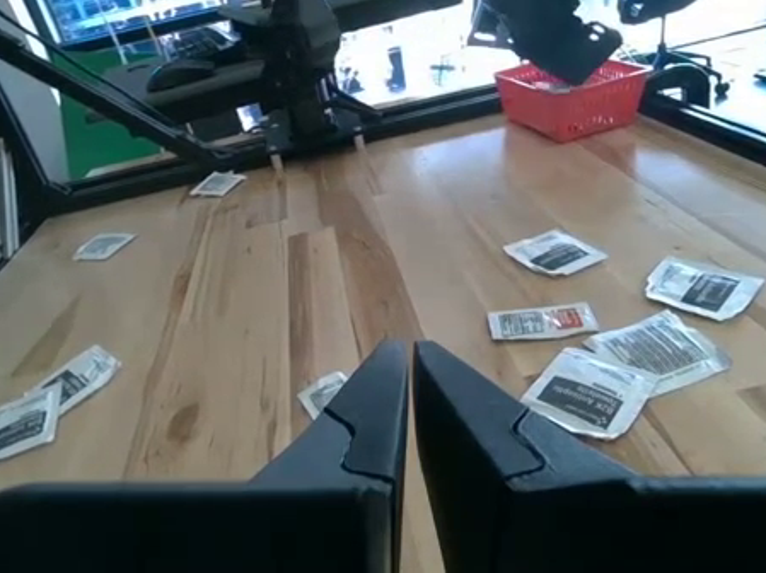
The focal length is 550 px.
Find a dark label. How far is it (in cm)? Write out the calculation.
Pixel: (565, 394)
Endpoints: (548, 385), (613, 415)
Size in pixels = sqrt((613 - 548)^2 + (415 - 385)^2) = 72 px
Real size: about 3.4 cm
Distance = focal length * real size / size in pixels = 550 * 3.4 / 72 = 26.0 cm
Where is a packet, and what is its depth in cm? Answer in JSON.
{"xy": [705, 290], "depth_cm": 33.7}
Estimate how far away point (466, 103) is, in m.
0.714
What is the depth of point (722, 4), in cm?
339.4
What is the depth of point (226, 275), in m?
0.475
